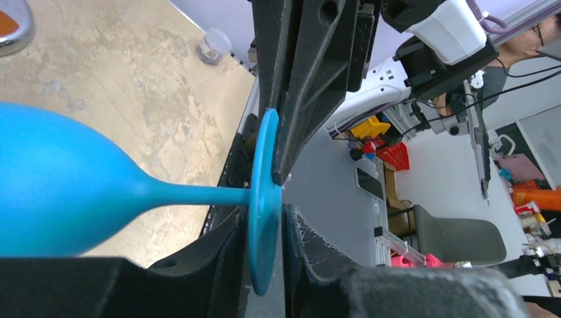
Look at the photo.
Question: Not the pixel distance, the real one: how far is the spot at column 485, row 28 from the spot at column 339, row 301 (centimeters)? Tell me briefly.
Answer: approx 64.1 cm

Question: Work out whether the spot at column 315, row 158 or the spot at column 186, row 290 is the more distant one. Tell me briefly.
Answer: Probably the spot at column 315, row 158.

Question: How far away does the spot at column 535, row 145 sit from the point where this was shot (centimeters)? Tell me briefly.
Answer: I'd estimate 239.0 cm.

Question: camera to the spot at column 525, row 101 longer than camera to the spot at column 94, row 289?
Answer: Yep

